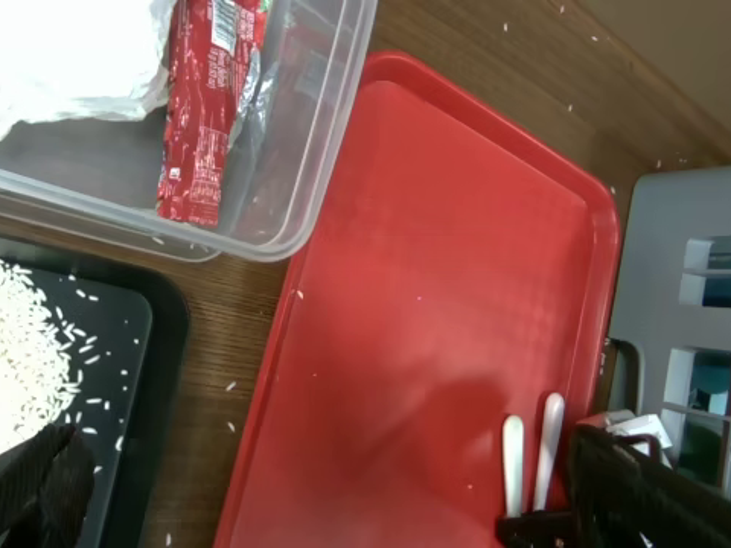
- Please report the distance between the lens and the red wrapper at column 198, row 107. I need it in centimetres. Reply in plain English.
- The depth of the red wrapper at column 198, row 107 is 24.2 centimetres.
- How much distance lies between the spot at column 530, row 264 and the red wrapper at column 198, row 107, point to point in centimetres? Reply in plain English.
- As the crow flies, the spot at column 530, row 264 to the red wrapper at column 198, row 107 is 28.3 centimetres.
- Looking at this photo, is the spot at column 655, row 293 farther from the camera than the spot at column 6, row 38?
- Yes
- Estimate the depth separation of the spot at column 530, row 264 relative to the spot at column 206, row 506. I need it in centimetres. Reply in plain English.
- Subtracting the depth of the spot at column 206, row 506 from that of the spot at column 530, row 264 gives 14.5 centimetres.
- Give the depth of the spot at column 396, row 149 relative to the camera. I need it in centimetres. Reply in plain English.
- The estimated depth of the spot at column 396, row 149 from the camera is 33.5 centimetres.
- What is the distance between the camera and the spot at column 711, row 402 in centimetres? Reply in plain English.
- The estimated depth of the spot at column 711, row 402 from the camera is 40.3 centimetres.
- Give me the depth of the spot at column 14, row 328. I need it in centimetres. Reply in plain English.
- The spot at column 14, row 328 sits 21.2 centimetres from the camera.
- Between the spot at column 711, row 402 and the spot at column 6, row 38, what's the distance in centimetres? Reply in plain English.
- Going straight from the spot at column 711, row 402 to the spot at column 6, row 38 covers 50.6 centimetres.
